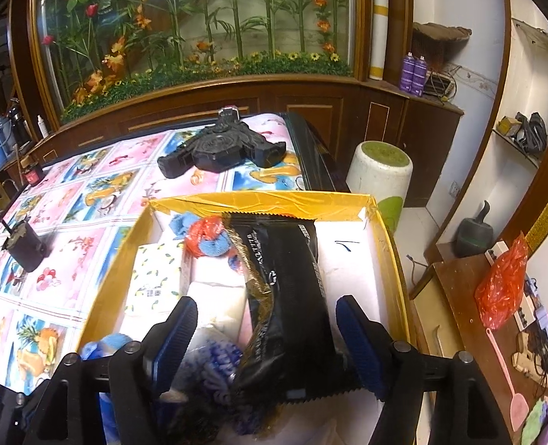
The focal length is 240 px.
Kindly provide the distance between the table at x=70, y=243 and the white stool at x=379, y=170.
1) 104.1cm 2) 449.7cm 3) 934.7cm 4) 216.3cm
1
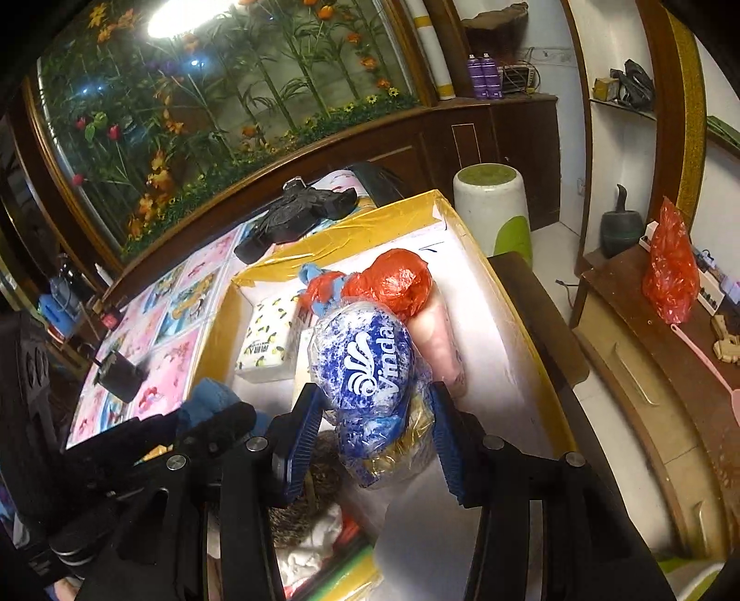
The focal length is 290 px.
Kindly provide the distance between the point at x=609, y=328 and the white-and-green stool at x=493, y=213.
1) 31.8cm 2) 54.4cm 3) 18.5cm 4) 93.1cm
2
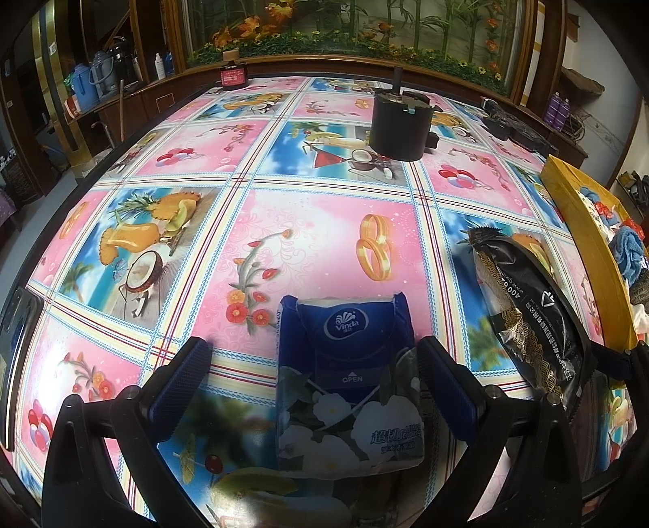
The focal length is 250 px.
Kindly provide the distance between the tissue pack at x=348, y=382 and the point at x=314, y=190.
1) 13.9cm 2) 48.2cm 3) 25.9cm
1
